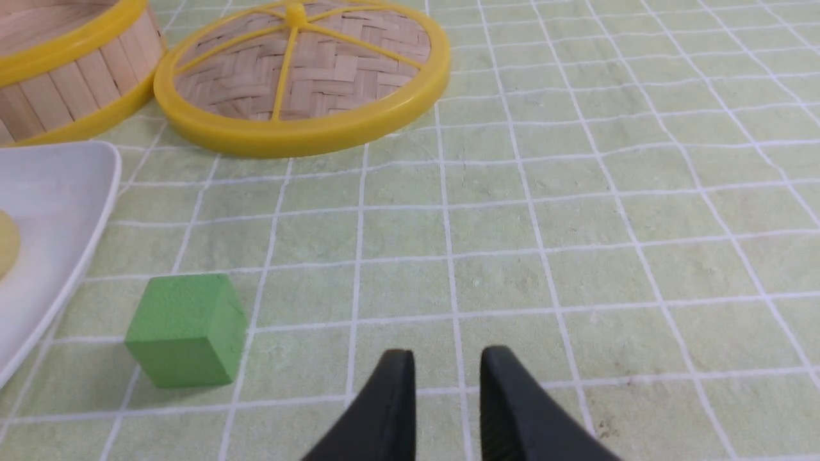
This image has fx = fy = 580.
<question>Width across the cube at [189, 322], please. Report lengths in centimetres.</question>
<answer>Roughly 5.0 cm.</answer>
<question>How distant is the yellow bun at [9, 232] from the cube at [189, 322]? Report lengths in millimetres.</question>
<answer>Roughly 142 mm.</answer>
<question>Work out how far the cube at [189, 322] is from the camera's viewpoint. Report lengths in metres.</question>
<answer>Roughly 0.236 m.</answer>
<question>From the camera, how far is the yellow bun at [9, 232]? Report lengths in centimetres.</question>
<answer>Roughly 30.2 cm.</answer>
